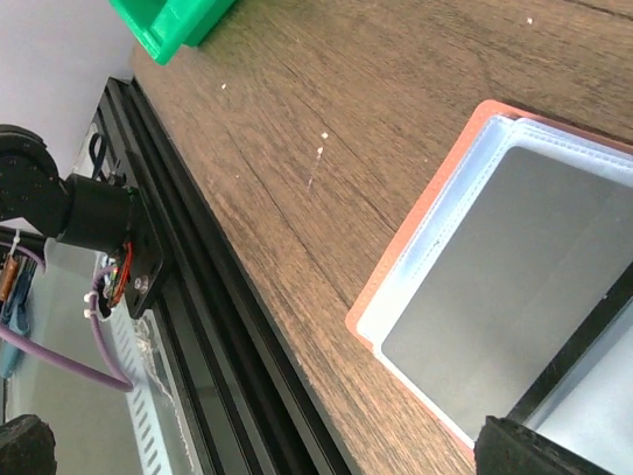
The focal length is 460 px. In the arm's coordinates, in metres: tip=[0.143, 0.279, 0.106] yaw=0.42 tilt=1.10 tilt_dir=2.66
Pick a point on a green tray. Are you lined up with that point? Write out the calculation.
Green tray: pixel (164, 26)
Going straight down, the gripper lands at: (468, 444)
Offset right in the picture ≈ -0.180 m
Offset up in the picture ≈ 0.309 m
Picture right, in the arm's axes = (cos(yaw), sin(yaw)) = (cos(0.42), sin(0.42)) = (0.913, 0.408)
Picture up, in the arm's axes = (-sin(yaw), cos(yaw)) = (-0.408, 0.913)
Move = offset right × picture right + offset up × picture up = -0.180 × (0.913, 0.408) + 0.309 × (-0.408, 0.913) = (-0.290, 0.209) m
Goal = tip + move = (0.143, 0.279) + (-0.290, 0.209) = (-0.147, 0.488) m
Length of the move = √((-0.290)² + 0.209²) = 0.357 m
Lined up (within 0.02 m)? 0.357 ≥ 0.02, so no
